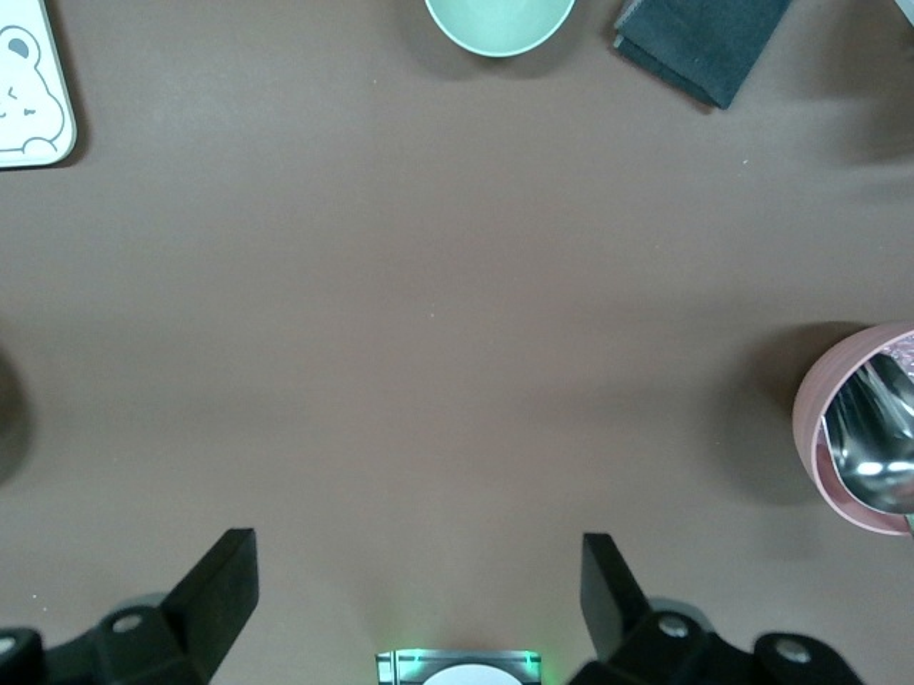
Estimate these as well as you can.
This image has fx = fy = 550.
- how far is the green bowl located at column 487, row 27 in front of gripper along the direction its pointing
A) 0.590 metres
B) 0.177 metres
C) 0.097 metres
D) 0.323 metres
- D
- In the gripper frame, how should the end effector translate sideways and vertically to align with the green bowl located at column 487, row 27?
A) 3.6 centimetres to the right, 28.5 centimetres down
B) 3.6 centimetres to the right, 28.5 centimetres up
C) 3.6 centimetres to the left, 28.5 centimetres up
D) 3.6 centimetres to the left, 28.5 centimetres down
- B
